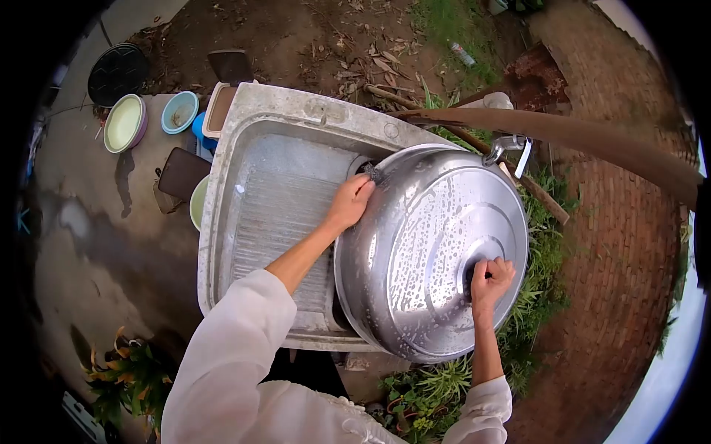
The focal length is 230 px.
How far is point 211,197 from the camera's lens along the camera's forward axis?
1.227 feet

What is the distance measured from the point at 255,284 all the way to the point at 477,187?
438 millimetres

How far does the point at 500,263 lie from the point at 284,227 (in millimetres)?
457

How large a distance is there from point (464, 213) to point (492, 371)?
0.31 metres

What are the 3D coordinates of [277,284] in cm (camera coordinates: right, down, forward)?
(-12.3, 6.8, 30.0)

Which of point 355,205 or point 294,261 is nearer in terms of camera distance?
point 294,261

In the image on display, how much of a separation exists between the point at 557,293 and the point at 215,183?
201.8 centimetres

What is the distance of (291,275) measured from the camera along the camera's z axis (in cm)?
33.4

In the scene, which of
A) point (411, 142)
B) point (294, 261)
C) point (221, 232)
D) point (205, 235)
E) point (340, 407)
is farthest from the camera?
point (411, 142)

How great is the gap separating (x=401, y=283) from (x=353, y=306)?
130 millimetres

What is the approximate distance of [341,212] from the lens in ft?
1.33

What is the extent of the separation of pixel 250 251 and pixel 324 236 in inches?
8.22

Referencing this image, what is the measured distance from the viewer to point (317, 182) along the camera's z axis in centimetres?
52.1

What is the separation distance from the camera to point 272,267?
32.2cm

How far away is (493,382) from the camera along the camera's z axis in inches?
11.87

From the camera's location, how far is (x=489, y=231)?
42.3 cm

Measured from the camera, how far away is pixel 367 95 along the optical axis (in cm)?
129.6

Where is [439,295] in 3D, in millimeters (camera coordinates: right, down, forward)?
(140, 112, 405)

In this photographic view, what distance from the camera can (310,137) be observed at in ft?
1.59

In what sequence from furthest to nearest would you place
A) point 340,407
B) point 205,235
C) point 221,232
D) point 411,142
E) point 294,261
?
1. point 411,142
2. point 221,232
3. point 205,235
4. point 294,261
5. point 340,407

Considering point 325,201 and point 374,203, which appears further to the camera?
point 325,201

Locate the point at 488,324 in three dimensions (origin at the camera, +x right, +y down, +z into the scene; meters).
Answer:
(0.235, 0.169, 0.364)

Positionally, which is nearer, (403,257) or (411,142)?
(403,257)
